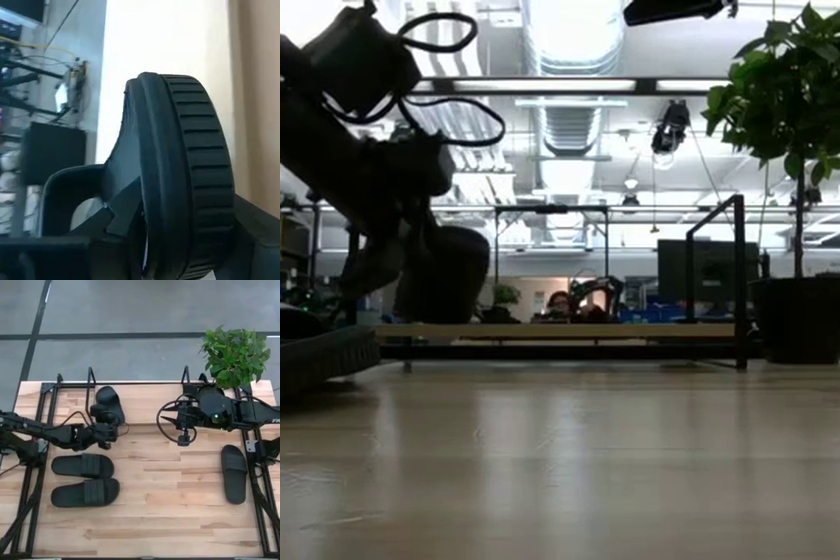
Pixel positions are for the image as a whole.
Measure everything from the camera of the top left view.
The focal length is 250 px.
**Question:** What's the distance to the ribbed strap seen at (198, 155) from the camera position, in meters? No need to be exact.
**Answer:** Its depth is about 0.07 m.

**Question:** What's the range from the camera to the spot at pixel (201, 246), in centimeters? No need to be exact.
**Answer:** Roughly 7 cm.

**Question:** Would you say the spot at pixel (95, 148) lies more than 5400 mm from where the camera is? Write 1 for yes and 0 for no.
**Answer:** 0

